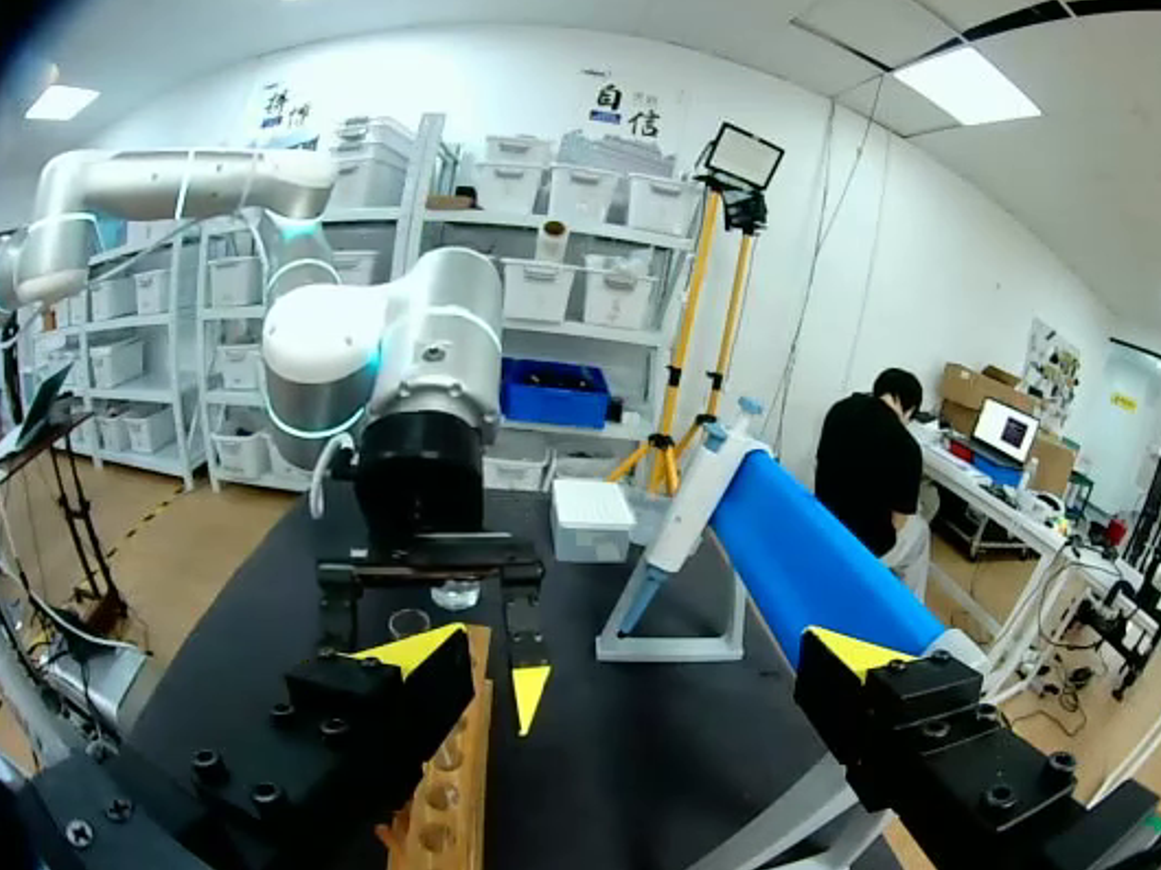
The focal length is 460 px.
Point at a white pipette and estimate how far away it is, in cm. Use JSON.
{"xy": [684, 505], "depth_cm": 33.7}
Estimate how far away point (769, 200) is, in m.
2.158
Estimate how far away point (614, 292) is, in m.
1.731
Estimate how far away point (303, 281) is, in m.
0.380
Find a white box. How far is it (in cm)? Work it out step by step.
Position in the image: (590, 518)
Opposite edges: (550, 519), (636, 519)
Apparent size = 636 - 550 = 86 px
True size ≈ 11.6 cm
Depth = focal length * true size / apparent size = 460 * 11.6 / 86 = 62.0 cm
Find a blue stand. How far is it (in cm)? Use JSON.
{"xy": [805, 557], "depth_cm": 23.3}
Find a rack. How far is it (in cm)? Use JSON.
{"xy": [443, 820], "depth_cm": 19.3}
